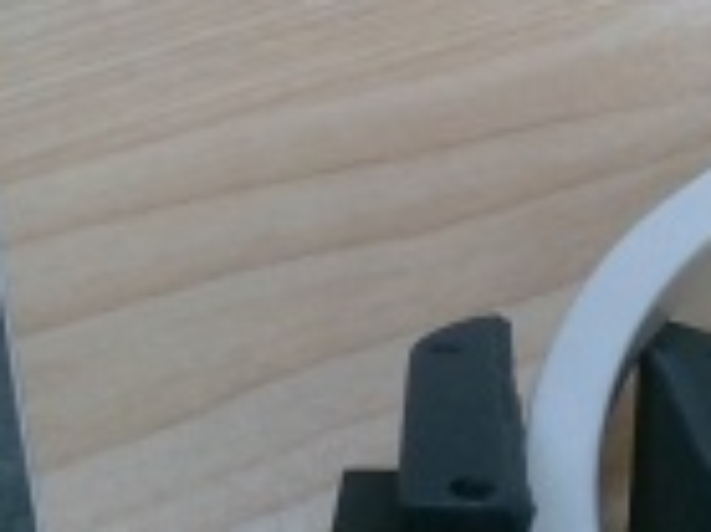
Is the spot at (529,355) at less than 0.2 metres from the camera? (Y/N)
Y
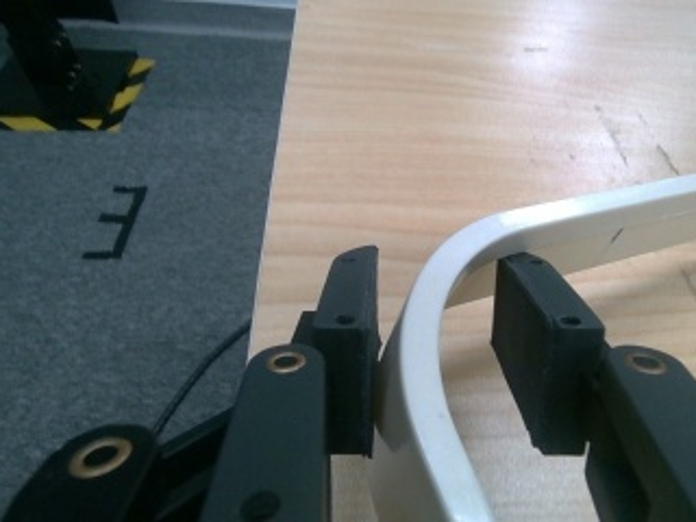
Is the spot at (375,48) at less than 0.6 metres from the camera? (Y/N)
Y
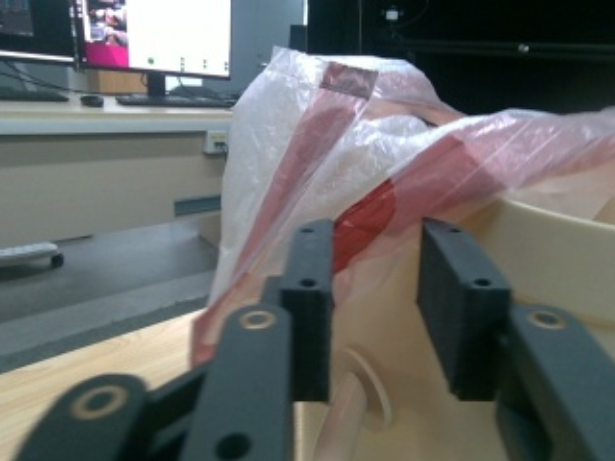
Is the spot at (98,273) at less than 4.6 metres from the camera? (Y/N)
Y
